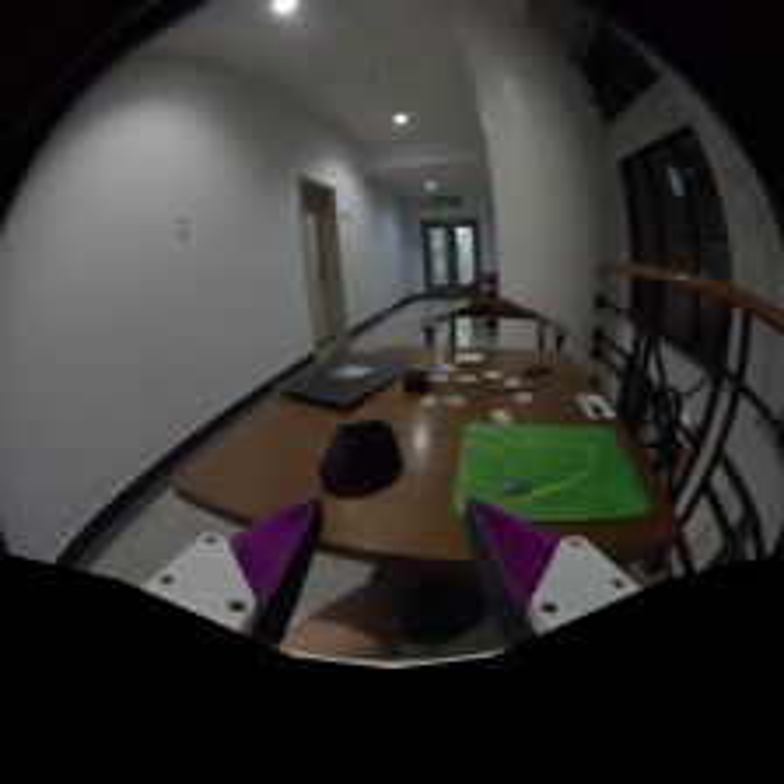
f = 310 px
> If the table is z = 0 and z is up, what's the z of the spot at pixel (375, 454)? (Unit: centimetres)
Its height is 3.7 cm.
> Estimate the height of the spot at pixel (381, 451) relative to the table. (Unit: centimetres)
Its height is 3.7 cm.
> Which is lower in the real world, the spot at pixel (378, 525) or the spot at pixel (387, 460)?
It's the spot at pixel (378, 525).
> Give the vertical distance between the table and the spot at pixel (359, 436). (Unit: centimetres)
Its height is 6.0 cm.
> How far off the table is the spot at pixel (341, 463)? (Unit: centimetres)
It's 3.6 cm up.
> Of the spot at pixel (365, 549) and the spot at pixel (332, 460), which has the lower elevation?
The spot at pixel (365, 549) is lower.
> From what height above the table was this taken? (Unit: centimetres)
It's 25.1 cm up.
